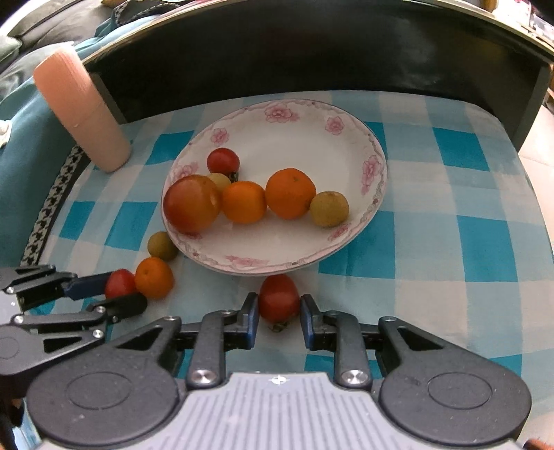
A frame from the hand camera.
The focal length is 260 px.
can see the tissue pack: No
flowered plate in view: Yes
